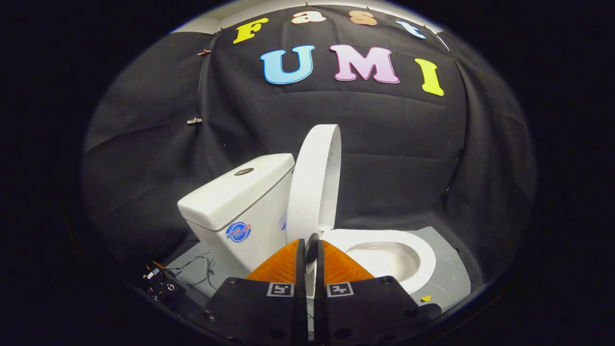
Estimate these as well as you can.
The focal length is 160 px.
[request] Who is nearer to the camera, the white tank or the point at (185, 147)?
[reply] The white tank
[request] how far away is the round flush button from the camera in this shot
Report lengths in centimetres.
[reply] 34.5 cm
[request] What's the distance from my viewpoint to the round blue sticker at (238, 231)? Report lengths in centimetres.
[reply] 22.7 cm
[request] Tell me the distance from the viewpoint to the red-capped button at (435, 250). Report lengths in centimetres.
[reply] I don't see the red-capped button anywhere in the frame.
